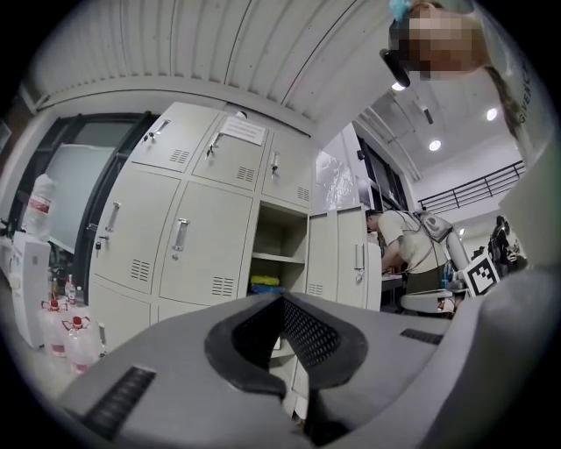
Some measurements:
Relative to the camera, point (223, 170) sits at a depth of 50 centimetres.
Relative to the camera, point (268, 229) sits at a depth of 95 centimetres.
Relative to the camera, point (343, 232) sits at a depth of 50 centimetres.
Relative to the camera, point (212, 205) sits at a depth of 46 centimetres.
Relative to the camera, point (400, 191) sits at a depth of 344 centimetres.
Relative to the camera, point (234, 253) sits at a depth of 45 centimetres.
